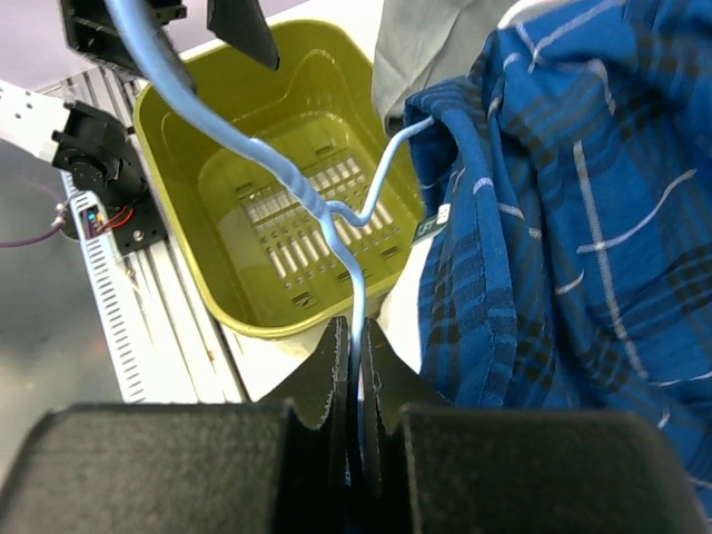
Is the spot at pixel x=147, y=218 nearer the camera than the spot at pixel x=371, y=310, or is it the reverse?
Answer:
the spot at pixel x=371, y=310
What's the camera's distance to the olive-green container @ x=189, y=167?
Answer:
approx. 59.7 cm
In this photo, does the spot at pixel x=655, y=99 lie less than 40 cm from the point the shot was taken from? Reply YES or NO.
Answer:
YES
Where along the depth axis is the spot at pixel x=290, y=150, counting from the camera?
Answer:
approx. 64.4 cm
Can you tell me whether the spot at pixel x=393, y=355 or the spot at pixel x=129, y=148 is closer to the camera?
Answer:
the spot at pixel x=393, y=355
How far from the spot at pixel x=290, y=150 is the olive-green container @ x=189, y=167?
Answer:
approx. 14.5 cm
